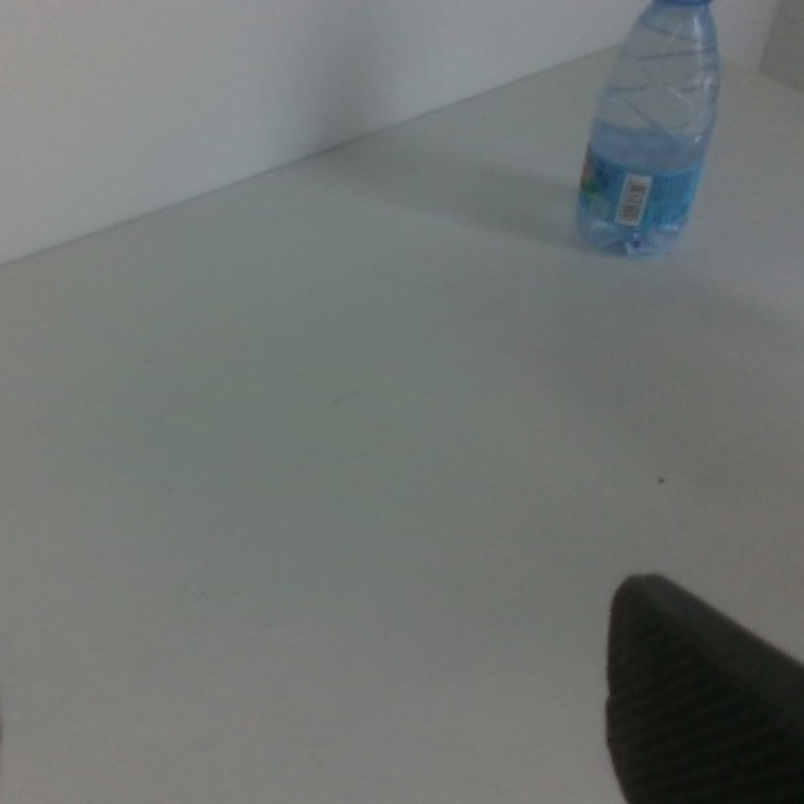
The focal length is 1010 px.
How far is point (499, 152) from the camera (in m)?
0.68
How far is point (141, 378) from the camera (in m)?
0.54
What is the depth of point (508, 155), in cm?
67.7
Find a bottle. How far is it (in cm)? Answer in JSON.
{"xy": [653, 121], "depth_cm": 54.4}
